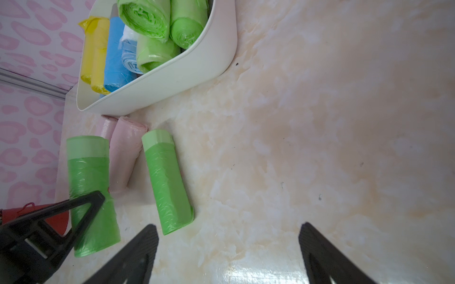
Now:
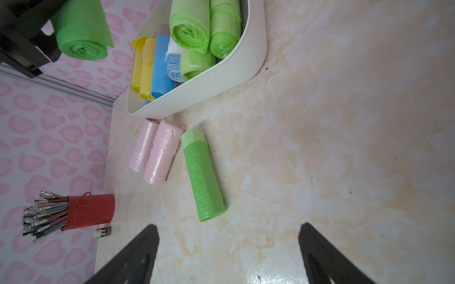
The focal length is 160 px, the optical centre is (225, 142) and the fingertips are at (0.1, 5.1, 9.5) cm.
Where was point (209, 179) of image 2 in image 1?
[173, 186]
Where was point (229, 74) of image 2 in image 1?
[195, 67]
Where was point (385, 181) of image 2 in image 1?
[352, 187]
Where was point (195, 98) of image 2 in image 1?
[158, 94]
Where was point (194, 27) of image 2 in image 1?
[149, 8]
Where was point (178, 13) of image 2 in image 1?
out of view
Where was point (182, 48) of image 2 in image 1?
[138, 34]
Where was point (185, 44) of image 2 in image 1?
[140, 29]
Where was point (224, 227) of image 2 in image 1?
[192, 238]
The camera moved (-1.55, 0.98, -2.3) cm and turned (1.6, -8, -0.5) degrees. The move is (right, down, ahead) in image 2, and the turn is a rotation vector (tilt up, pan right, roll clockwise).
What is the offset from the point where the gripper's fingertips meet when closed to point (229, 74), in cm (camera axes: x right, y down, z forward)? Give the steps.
Match in image 1: (195, 67)
Lens distortion: small, but non-square pixels can throw off triangulation
Depth ~ 24.1 cm
Right of the camera ~ 0.6 cm
Down from the camera ~ -9.7 cm
From the fingertips = (right, down, depth) - fingertips = (0.6, -9.7, 24.1) - (0.1, 5.1, 9.5) = (0.5, -14.8, 14.6) cm
Between the fingers? no
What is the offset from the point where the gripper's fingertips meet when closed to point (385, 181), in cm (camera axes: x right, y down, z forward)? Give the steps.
Match in image 1: (352, 187)
Lens distortion: small
Without the rotation = (352, 187) rotated by (-1.6, 8, 0.5) degrees = (394, 200)
Shift in y = 200 - 181 = 19 px
Pixels from centre = 200 - 142 = 58 px
Depth = (focal length * move down - pixels from centre * move ahead) / shift = (160 * 0.98 - 58 * (-2.3)) / 19 = (156.8 - (-133.4)) / 19 = 290.2 / 19 = 15.3 cm
Right of the camera ~ 15.4 cm
Down from the camera ~ 3.5 cm
From the fingertips = (right, down, depth) - fingertips = (15.4, 3.5, 15.3) - (0.1, 5.1, 9.5) = (15.3, -1.6, 5.8) cm
Between the fingers? no
